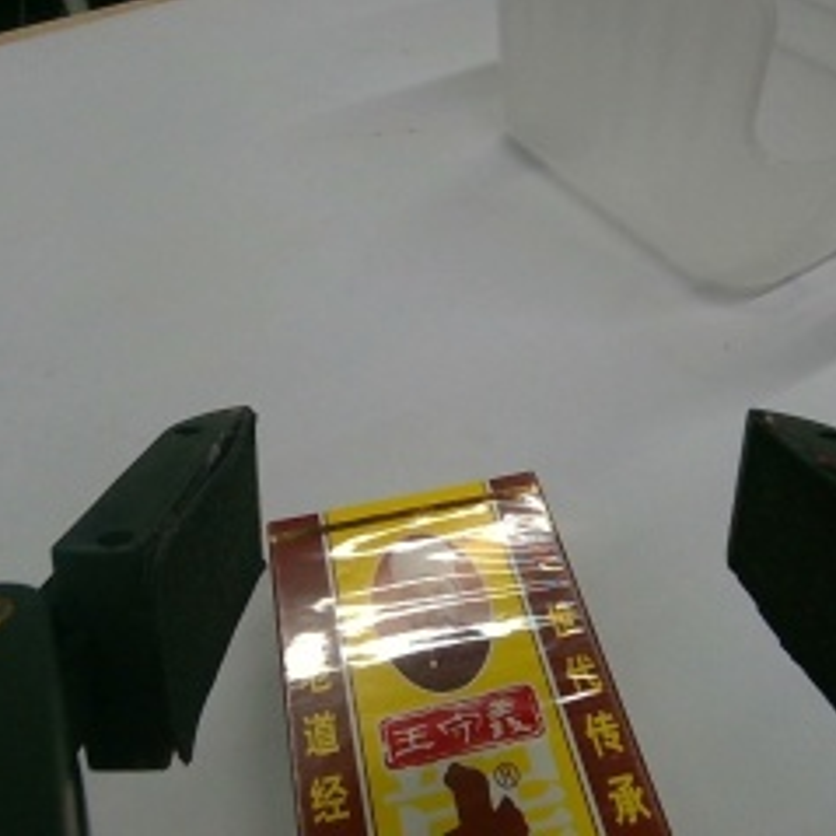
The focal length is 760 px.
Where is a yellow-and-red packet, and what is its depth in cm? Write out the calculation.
Position in the image: (463, 739)
Endpoints: (287, 688), (600, 654)
Apparent size = √((600 - 287)² + (688 - 654)²) = 315 px
Physical size ≈ 5.8 cm
Distance = focal length · physical size / apparent size = 760 · 5.8 / 315 = 14.0 cm
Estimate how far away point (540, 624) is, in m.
0.144
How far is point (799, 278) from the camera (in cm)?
24.3
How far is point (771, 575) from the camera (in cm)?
9.3
